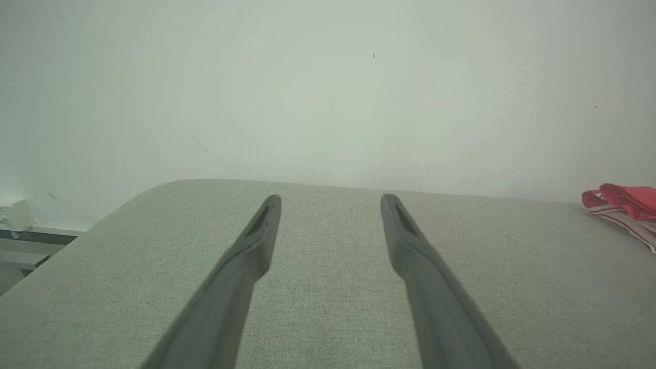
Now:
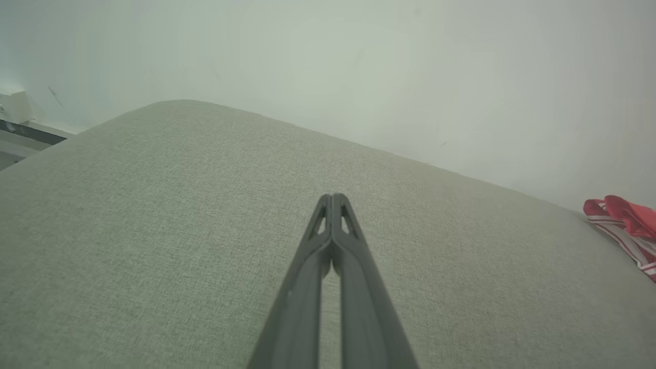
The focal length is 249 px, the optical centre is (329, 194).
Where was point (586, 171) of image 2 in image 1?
[575, 159]
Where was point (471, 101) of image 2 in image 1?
[443, 122]
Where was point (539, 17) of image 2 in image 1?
[484, 34]
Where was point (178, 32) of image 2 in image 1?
[158, 120]
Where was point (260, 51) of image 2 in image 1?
[236, 121]
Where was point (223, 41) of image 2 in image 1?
[201, 120]
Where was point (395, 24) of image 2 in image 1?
[354, 71]
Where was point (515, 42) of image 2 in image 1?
[468, 61]
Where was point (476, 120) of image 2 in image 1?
[453, 138]
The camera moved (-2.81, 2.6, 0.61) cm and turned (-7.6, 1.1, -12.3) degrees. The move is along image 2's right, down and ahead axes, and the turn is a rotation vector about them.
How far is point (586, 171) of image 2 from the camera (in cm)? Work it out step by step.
Match in image 1: (575, 159)
Lens distortion: too large to triangulate
Estimated depth ≈ 64.0 cm
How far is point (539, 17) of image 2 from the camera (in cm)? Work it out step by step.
Match in image 1: (484, 34)
Lens distortion: too large to triangulate
Estimated depth ≈ 47.7 cm
